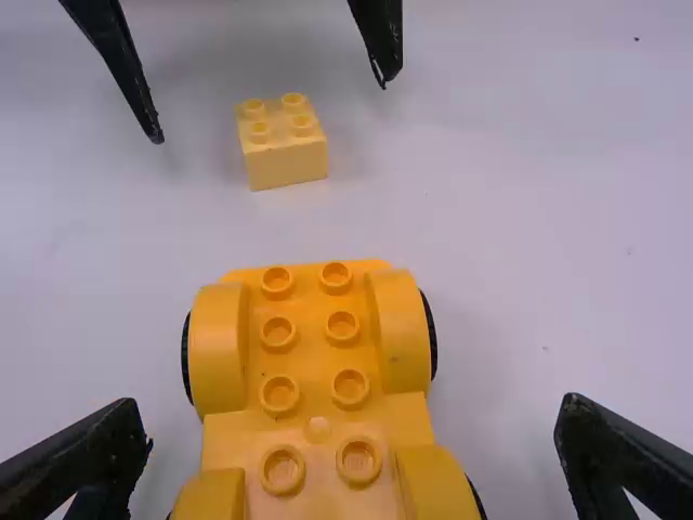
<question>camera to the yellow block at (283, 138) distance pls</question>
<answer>170 millimetres</answer>
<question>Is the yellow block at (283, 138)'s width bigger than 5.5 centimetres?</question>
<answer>no</answer>
